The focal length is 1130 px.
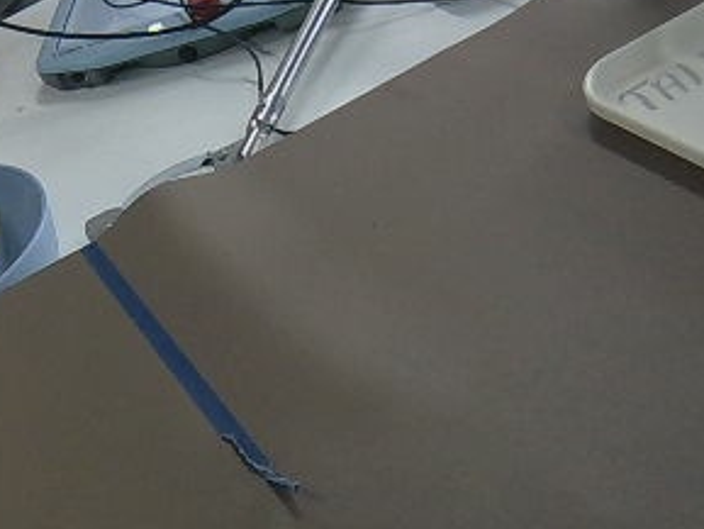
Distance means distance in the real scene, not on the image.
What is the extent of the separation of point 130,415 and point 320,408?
90 millimetres

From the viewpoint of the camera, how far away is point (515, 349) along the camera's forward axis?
18.64 inches

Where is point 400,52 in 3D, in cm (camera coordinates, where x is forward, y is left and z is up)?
(91.3, -3.5, 16.2)

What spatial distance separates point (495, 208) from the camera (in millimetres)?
553

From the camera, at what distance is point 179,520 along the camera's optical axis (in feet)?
1.444

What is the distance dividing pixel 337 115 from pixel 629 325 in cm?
24.7

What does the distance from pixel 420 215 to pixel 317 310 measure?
7.5 cm

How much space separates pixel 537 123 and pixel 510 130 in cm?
1.3

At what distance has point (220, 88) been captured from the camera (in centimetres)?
94.7

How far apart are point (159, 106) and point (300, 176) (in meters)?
0.371

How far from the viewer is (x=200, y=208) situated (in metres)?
0.614

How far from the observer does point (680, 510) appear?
1.288 feet

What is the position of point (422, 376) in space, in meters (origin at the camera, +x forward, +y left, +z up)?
(0.473, -0.029, -0.046)

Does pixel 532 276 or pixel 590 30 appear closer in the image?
pixel 532 276

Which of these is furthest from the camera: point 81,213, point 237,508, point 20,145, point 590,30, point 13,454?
point 20,145

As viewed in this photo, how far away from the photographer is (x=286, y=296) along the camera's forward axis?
538 millimetres

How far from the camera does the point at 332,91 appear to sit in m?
0.894

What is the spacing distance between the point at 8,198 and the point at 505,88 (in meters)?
0.326

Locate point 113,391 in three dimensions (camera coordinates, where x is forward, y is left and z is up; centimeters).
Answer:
(51.4, 11.0, -5.8)

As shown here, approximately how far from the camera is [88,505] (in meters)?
0.458

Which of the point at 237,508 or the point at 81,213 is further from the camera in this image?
the point at 81,213

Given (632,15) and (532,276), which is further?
(632,15)

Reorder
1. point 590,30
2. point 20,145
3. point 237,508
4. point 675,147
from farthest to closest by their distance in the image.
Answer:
point 20,145 → point 590,30 → point 675,147 → point 237,508
